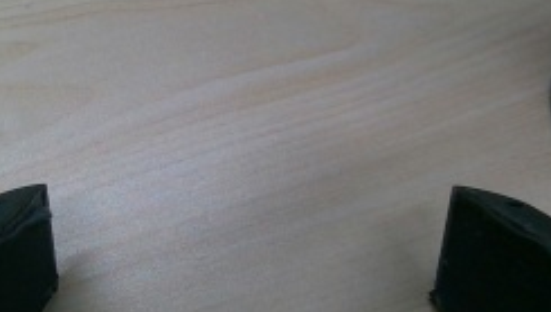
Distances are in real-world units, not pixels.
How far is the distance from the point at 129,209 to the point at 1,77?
5.4cm

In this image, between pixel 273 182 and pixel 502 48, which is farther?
pixel 502 48

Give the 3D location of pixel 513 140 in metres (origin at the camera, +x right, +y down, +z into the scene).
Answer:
(0.059, -0.004, 0.132)

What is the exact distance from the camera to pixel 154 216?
0.356 ft

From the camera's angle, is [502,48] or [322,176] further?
[502,48]

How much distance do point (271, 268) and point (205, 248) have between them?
0.049ft

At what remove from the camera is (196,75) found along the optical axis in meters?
0.13

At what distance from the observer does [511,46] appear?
150 millimetres

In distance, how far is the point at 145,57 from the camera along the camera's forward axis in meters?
0.13

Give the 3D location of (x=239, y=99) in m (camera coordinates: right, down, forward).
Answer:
(-0.010, -0.015, 0.129)

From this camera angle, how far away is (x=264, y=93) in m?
0.13

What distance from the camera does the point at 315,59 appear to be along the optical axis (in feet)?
0.46

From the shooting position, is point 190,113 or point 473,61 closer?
point 190,113

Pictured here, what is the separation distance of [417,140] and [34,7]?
113mm

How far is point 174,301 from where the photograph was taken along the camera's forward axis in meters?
0.10

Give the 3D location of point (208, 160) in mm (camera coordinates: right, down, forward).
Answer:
(-17, 1, 118)

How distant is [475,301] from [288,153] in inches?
2.09

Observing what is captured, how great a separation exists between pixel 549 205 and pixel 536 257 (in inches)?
2.13

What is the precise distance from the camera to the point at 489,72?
144mm

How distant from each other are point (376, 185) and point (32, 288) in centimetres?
8.0

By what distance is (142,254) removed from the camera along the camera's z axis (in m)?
0.10
